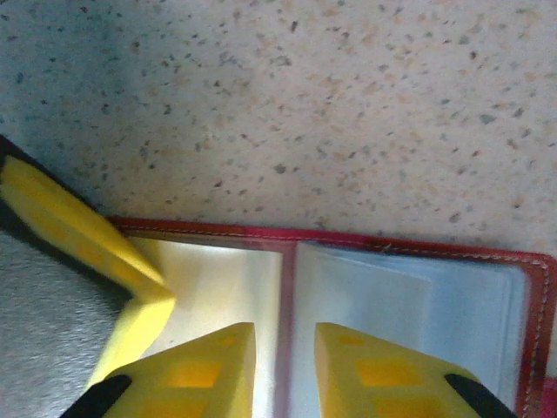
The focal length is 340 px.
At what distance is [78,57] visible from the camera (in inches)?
4.87

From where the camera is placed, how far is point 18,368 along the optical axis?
0.226ft

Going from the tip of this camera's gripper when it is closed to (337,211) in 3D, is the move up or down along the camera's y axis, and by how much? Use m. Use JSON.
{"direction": "up", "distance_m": 0.035}

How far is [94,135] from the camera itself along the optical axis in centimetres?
12.7

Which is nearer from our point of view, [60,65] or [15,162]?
[15,162]

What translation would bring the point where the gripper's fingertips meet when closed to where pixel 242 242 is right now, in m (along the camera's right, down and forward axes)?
(-0.015, -0.024, 0.031)

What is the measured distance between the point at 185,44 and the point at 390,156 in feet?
0.267

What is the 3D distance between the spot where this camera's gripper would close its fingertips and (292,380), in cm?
4.7

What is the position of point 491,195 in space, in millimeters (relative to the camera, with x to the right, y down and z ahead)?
(72, -6, 115)

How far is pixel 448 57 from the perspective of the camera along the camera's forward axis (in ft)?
0.365

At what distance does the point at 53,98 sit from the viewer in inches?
4.98

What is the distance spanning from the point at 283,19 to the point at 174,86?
4.4 centimetres

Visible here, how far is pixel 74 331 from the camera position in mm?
74

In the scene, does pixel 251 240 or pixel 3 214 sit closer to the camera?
pixel 3 214

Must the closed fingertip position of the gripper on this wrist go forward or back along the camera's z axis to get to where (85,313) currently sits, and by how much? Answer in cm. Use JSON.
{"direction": "back", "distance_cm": 1.9}

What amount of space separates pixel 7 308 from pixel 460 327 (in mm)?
131

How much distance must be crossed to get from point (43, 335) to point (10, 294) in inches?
0.49

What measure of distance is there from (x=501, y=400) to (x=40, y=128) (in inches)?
7.81

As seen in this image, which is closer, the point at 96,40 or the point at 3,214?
the point at 3,214

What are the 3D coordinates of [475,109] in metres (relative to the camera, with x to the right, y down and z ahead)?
(0.065, -0.034, 0.112)

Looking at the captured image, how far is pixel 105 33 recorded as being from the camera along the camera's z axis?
0.400 feet

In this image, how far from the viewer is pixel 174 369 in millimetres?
70

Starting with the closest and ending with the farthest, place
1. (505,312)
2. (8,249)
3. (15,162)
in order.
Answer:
(8,249) < (15,162) < (505,312)

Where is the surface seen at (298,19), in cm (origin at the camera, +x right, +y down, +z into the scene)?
(0.6, -6.5, 11.5)

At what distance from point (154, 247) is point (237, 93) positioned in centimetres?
6.4

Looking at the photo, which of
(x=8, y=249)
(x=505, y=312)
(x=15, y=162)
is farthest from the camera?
(x=505, y=312)

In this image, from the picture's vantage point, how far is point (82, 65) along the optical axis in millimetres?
124
